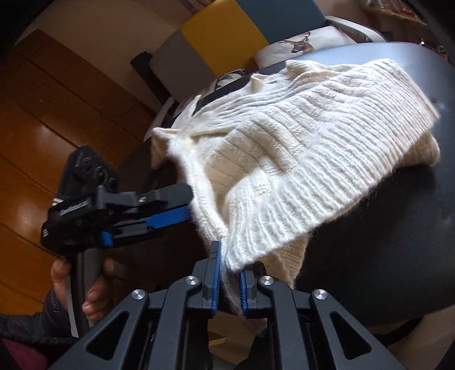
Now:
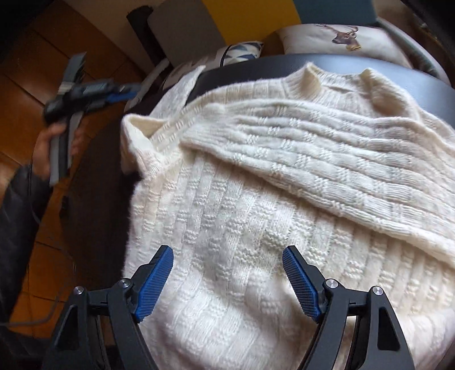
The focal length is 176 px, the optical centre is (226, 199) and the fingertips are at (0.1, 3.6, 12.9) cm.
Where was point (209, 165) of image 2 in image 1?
[206, 138]
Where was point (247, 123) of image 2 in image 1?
[223, 114]
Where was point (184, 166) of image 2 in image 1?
[194, 144]
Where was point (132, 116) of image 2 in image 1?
[158, 128]
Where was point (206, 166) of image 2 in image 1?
[204, 139]
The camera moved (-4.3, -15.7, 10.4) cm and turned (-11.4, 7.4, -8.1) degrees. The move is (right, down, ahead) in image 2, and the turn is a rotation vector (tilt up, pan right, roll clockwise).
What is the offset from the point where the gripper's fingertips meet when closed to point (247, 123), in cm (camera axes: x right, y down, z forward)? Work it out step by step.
In image 1: (223, 114)
Lens distortion: too large to triangulate
Depth ≈ 20.1 cm
Right of the camera ≈ 2.7 cm
Down from the camera ≈ -9.4 cm
From the fingertips = (right, down, depth) − fingertips = (2.7, -9.4, 20.1) − (0.1, 3.6, 12.9) = (2.6, -13.0, 7.2) cm
Between the fingers? no
